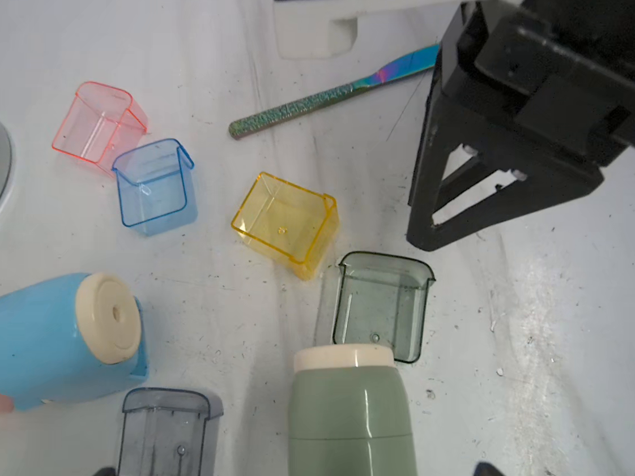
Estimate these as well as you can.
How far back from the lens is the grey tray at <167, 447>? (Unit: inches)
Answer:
It's roughly 8.9 in from the lens.
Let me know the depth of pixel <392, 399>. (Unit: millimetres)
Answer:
159 mm from the camera.
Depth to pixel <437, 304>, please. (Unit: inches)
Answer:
The depth is 9.8 in.
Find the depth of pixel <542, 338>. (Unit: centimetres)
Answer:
Close to 23.8 cm.
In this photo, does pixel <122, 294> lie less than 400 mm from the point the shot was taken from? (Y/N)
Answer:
Y
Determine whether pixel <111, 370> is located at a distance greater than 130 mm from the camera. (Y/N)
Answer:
Y
